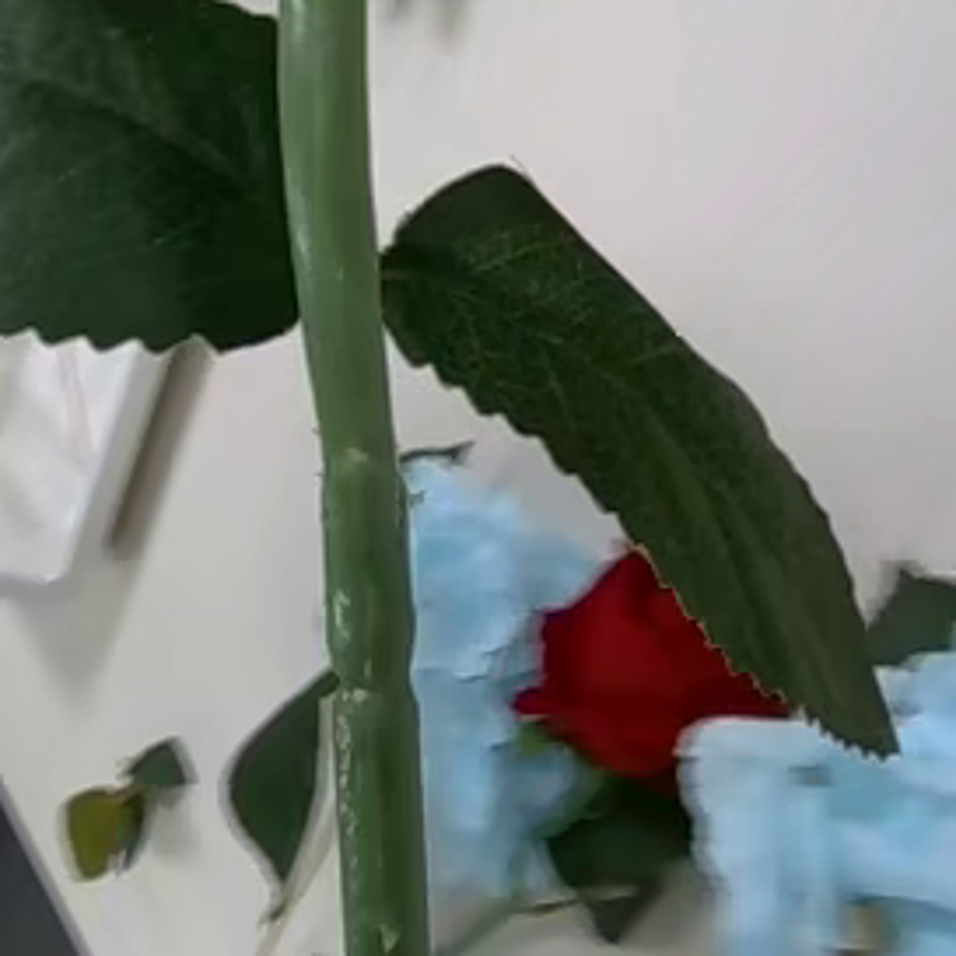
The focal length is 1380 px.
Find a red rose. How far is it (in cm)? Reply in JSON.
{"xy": [625, 674], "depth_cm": 40.3}
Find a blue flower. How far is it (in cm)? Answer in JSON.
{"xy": [481, 579], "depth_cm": 48.0}
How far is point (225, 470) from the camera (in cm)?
76.4
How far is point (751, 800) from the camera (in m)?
0.316
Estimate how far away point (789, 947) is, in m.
0.298
